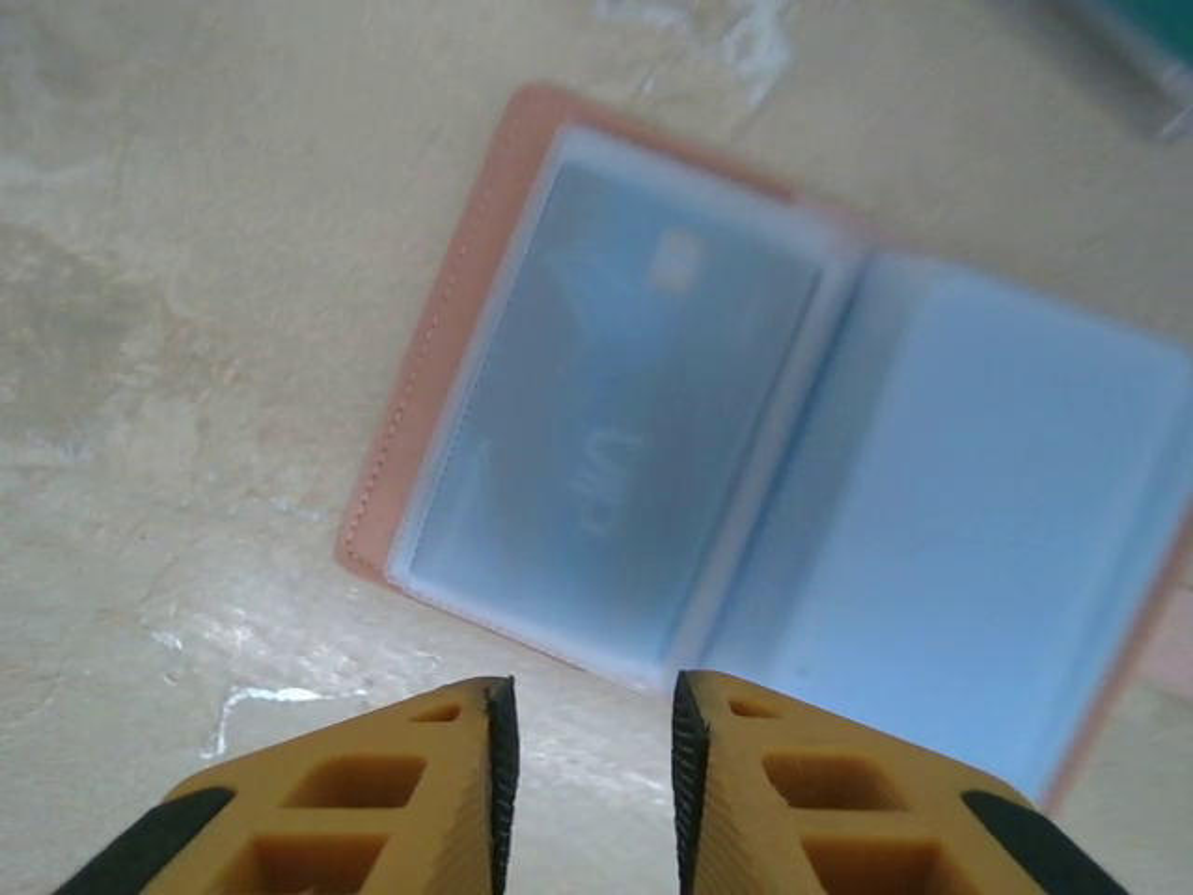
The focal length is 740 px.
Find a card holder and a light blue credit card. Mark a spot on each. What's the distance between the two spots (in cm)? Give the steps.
Card holder: pixel (438, 357), depth ~ 15.1 cm
Light blue credit card: pixel (616, 413), depth ~ 14.5 cm
Difference in the image plane ~ 3.8 cm
Depth difference = 15.1 - 14.5 = 0.6 cm
Distance = sqrt(difference in the image plane**2 + depth difference**2) = sqrt(3.8**2 + 0.6**2) = 3.8 cm
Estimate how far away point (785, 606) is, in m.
0.146
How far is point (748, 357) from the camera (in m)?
0.142
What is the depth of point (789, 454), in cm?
14.3
